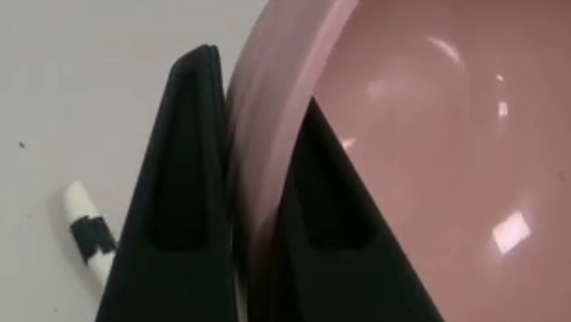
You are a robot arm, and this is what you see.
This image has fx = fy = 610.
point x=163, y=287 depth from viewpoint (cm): 7.0
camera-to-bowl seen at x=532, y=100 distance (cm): 17.0
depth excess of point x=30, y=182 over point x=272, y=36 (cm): 31.0
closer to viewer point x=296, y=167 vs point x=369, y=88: point x=296, y=167
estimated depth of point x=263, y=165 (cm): 8.2
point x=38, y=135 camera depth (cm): 43.2
